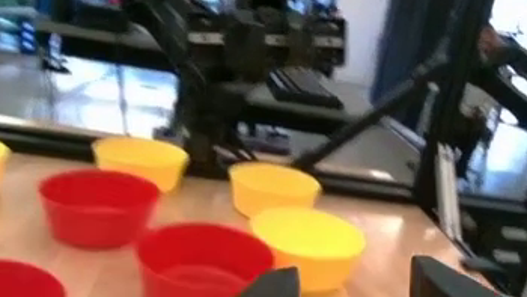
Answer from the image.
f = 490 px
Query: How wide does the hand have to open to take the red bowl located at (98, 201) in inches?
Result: 3.8 in
